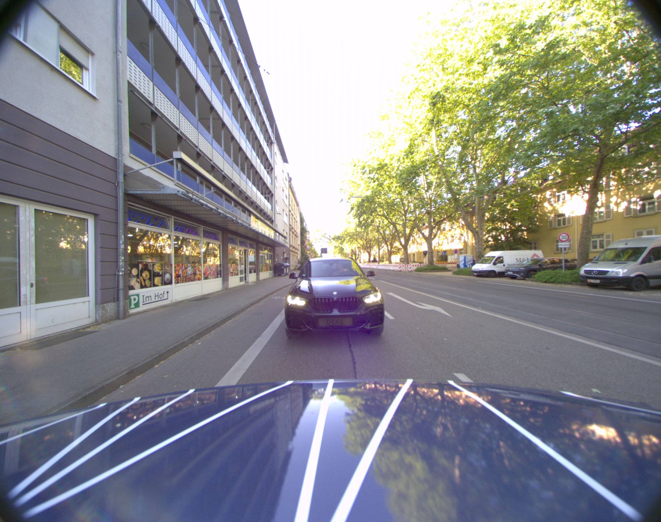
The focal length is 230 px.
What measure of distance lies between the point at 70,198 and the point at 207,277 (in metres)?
6.03

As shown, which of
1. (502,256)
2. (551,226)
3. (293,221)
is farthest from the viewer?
(293,221)

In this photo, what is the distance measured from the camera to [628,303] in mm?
8246

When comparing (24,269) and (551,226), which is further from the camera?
(551,226)

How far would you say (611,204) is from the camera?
22.3 m

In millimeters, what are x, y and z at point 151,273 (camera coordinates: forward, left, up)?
(6958, 5414, -288)

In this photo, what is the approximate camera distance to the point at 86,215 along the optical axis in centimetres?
493

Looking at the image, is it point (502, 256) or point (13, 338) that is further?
point (502, 256)

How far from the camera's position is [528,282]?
16.3 m

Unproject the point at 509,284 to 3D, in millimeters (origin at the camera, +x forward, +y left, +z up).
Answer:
(15833, -12149, -1390)

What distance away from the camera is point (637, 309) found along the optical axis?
23.8ft

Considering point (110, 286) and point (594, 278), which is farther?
point (594, 278)

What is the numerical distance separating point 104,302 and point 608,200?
37195mm

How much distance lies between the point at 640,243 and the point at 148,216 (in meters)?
21.1

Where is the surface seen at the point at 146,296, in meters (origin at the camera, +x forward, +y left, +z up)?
(6.75, 5.39, -0.95)

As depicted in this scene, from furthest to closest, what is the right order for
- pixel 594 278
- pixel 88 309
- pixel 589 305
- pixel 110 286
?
pixel 594 278 > pixel 589 305 > pixel 110 286 > pixel 88 309

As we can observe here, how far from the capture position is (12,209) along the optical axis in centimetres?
382

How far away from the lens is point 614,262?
11523 mm

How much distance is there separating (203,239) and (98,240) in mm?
6936

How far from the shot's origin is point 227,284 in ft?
40.3

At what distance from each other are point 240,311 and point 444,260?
161 ft

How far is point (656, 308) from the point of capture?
7303 millimetres

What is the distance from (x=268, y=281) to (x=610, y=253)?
2070 centimetres
